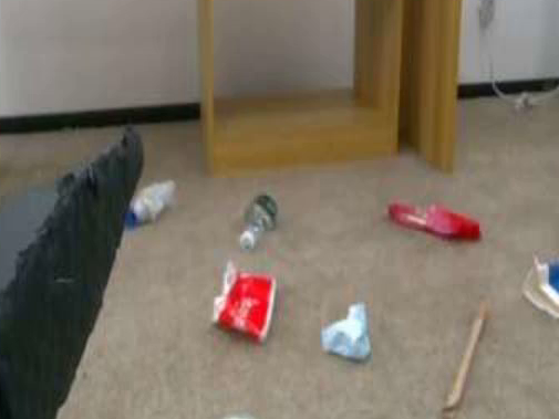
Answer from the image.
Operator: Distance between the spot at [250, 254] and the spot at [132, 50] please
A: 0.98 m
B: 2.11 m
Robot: A
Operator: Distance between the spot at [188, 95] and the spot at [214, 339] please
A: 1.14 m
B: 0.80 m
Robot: A
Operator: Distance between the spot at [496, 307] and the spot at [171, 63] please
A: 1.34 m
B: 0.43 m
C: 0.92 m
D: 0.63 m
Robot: A
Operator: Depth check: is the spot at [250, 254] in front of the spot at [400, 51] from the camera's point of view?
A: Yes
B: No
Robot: A
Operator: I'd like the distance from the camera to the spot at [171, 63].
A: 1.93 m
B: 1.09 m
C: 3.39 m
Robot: A
